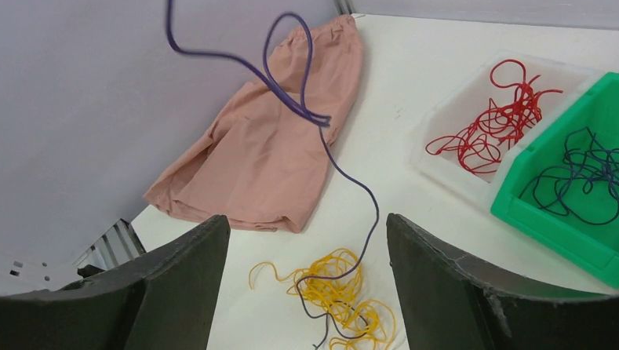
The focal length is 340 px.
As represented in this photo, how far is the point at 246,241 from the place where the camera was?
52.0 centimetres

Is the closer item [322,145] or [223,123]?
[322,145]

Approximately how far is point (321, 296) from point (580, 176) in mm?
315

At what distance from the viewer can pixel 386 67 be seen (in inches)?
25.42

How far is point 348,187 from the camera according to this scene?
19.77 inches

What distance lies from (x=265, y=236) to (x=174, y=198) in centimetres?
23.0

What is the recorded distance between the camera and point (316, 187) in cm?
51.5

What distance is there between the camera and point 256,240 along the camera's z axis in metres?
0.512

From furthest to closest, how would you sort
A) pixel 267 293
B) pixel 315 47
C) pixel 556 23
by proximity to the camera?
pixel 315 47 → pixel 556 23 → pixel 267 293

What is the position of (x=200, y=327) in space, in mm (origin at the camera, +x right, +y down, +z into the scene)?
(-36, 51, 111)

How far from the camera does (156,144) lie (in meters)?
0.700

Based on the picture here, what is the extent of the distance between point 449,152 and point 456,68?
197 millimetres

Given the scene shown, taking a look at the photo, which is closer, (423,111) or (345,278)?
(345,278)

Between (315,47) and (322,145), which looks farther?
(315,47)

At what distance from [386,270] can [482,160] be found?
186mm

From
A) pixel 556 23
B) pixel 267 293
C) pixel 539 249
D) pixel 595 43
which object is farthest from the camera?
pixel 556 23

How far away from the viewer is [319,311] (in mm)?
401

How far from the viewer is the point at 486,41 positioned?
575 millimetres

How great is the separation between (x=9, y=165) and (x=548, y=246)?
771 mm

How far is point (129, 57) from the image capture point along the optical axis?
2.010 ft

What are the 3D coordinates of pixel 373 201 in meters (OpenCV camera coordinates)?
(0.089, 0.037, 0.468)

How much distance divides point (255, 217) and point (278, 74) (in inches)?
13.20

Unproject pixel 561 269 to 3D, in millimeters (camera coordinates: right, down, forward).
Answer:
(246, 93, 327)
